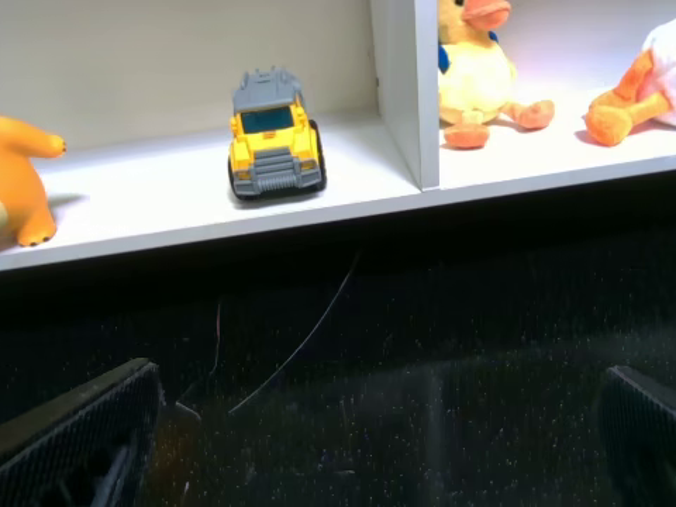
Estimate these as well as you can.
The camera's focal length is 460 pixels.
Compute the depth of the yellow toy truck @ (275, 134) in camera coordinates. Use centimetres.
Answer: Somewhere near 29.2 centimetres.
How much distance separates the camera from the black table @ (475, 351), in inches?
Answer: 11.9 inches or so.
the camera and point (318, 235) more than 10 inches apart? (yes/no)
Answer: Yes
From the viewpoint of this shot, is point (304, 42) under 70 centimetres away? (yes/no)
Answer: Yes
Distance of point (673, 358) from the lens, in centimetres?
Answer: Approximately 27.7 centimetres.
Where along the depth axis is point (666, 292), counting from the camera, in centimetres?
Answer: Maybe 32.7 centimetres.
